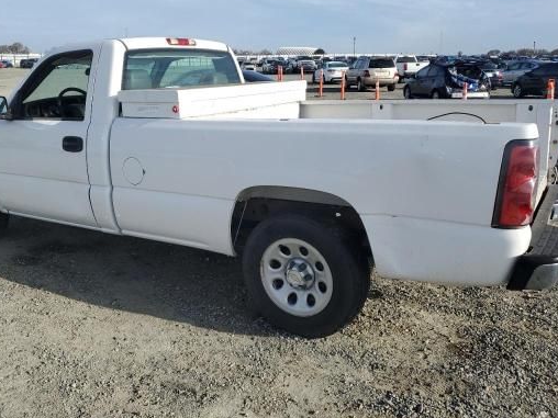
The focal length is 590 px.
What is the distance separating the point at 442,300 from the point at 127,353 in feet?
7.59

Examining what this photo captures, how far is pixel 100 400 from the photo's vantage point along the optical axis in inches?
126

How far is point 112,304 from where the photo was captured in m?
4.42

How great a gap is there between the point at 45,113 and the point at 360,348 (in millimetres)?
3676

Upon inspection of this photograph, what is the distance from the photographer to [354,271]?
359 cm

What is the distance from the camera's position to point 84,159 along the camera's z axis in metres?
4.49

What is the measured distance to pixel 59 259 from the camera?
17.6ft

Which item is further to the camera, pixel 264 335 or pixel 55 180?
pixel 55 180

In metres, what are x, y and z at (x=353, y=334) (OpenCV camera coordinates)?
(0.49, 0.82, 3.94)

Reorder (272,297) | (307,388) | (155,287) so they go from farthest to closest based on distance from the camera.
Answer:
1. (155,287)
2. (272,297)
3. (307,388)

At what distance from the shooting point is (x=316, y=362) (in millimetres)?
3587

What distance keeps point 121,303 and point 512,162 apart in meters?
2.92

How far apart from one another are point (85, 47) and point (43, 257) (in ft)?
6.56

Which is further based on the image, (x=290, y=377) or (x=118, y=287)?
(x=118, y=287)

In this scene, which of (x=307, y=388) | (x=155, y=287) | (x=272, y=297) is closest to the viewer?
(x=307, y=388)

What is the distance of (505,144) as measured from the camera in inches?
119

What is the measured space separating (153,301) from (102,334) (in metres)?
0.58

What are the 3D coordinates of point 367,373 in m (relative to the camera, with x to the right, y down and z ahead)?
(0.51, 0.95, 3.47)

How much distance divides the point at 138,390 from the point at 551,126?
135 inches

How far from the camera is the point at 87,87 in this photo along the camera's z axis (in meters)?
4.58

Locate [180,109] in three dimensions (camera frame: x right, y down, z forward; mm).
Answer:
(-680, -691, 4034)

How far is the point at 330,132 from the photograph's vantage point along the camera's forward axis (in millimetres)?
3477

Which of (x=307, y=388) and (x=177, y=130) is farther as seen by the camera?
(x=177, y=130)
